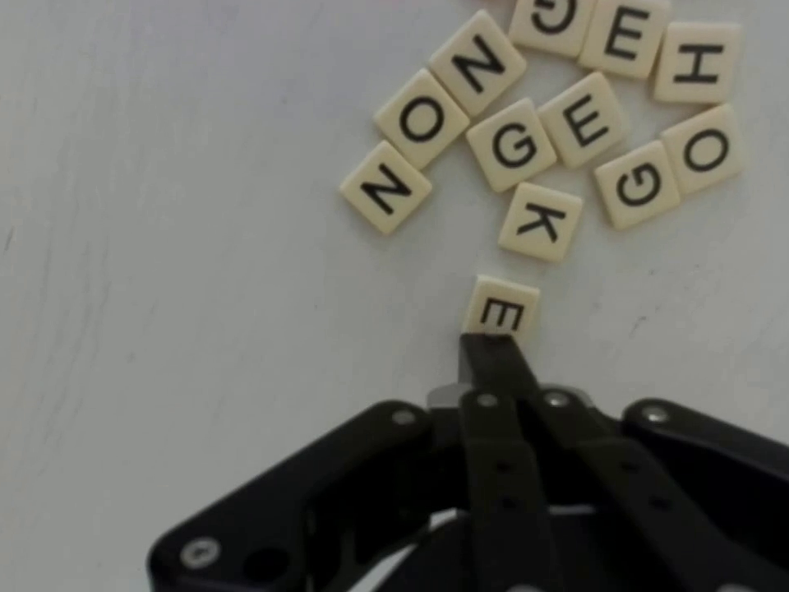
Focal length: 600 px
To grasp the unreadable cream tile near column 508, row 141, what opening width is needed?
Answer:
0.7 in, roughly.
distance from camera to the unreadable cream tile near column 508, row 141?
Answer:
6.3 in from the camera.
